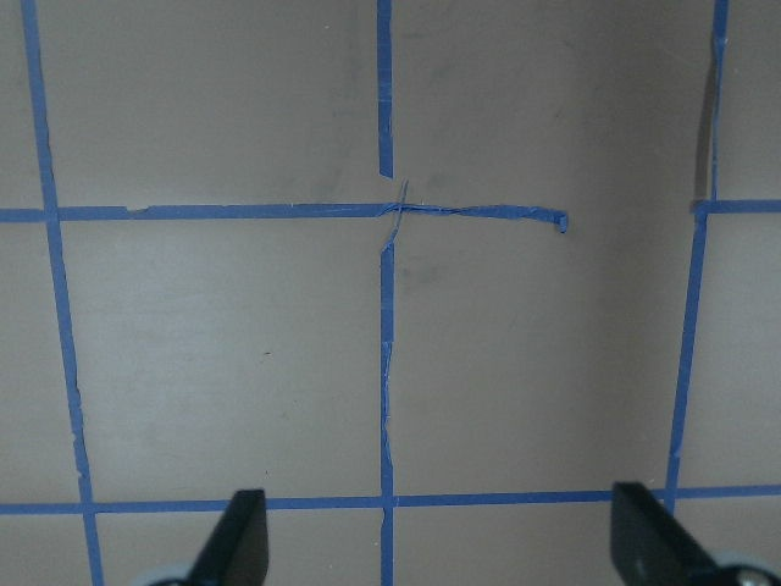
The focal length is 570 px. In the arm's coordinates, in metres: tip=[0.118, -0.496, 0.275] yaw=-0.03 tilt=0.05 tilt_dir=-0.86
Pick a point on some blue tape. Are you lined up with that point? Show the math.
Blue tape: at (388, 158)
Spot straight below the gripper: (398, 318)
Offset right in the picture ~ -0.006 m
Offset up in the picture ~ 0.120 m
Picture right, in the arm's axes = (cos(yaw), sin(yaw)) = (cos(-0.03), sin(-0.03)) = (1.000, -0.030)
Picture up, in the arm's axes = (-sin(yaw), cos(yaw)) = (0.030, 1.000)
Move = offset right * picture right + offset up * picture up = -0.006 * (1.000, -0.030) + 0.120 * (0.030, 1.000) = (-0.002, 0.120) m
New position = tip + move = (0.118, -0.496) + (-0.002, 0.120) = (0.116, -0.376) m
Length of the move = sqrt((-0.002)**2 + 0.120**2) = 0.120 m
Lined up (within 0.02 m)? 0.120 >= 0.02, so no
